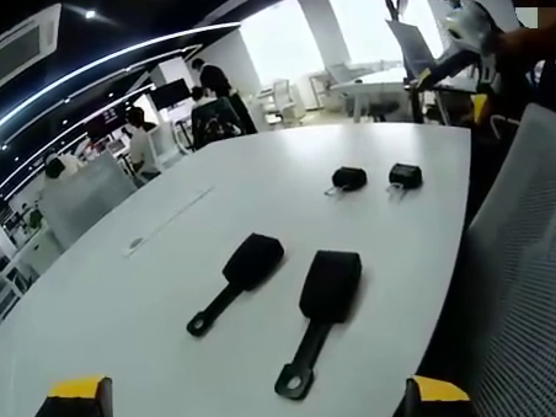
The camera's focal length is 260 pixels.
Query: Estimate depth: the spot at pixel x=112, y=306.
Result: ~0.36 m
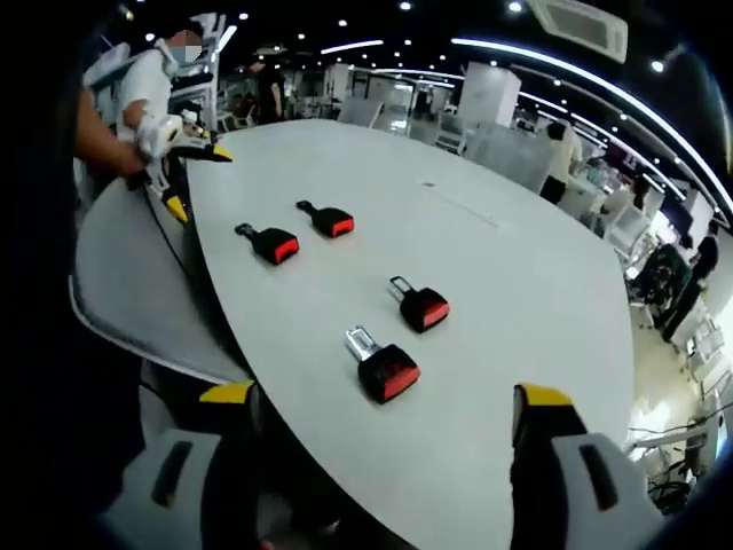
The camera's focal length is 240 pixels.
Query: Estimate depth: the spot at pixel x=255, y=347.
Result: ~0.24 m
